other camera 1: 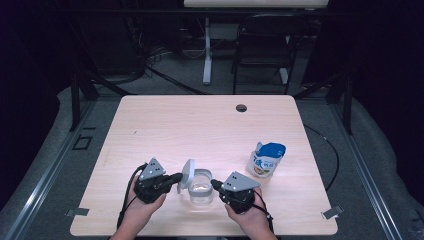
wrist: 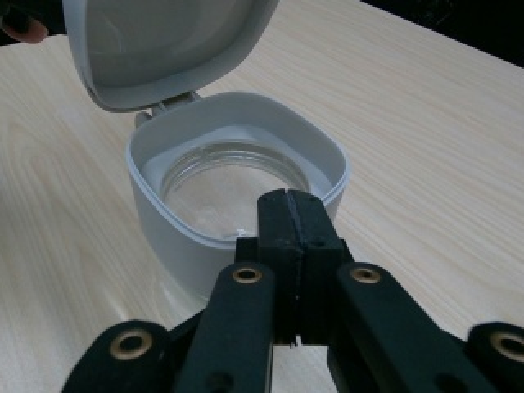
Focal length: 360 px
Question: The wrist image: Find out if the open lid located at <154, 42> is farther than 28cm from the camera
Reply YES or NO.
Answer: NO

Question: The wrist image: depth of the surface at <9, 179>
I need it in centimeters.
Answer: approximately 25.2cm

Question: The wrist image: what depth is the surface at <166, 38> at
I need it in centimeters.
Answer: approximately 14.4cm

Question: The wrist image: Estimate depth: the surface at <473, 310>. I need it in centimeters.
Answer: approximately 21.3cm

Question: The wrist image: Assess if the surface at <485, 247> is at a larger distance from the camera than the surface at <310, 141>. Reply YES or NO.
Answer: YES

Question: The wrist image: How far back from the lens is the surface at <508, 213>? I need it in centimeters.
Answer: approximately 27.0cm

